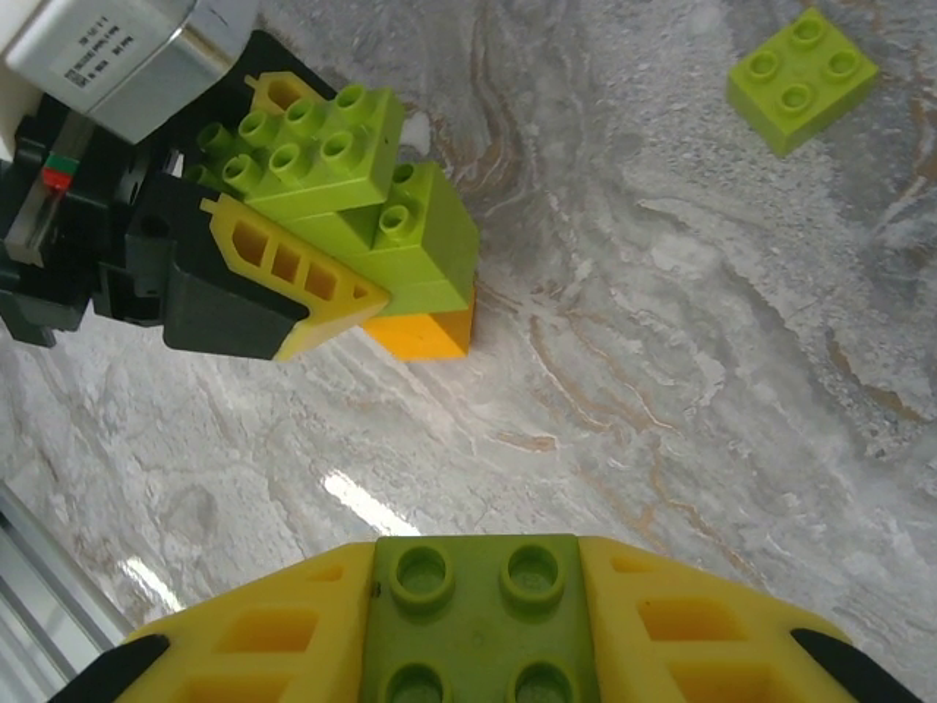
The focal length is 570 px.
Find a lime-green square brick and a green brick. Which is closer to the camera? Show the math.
Lime-green square brick: at (808, 73), depth: about 18.4 cm
Green brick: at (476, 618), depth: about 7.4 cm
Compare the depths: 7.4 < 18.4
Closer: green brick
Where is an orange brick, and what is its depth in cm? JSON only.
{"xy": [428, 336], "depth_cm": 21.5}
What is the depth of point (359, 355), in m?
0.261
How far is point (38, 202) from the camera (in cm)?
12.7
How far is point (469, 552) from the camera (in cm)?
7.9
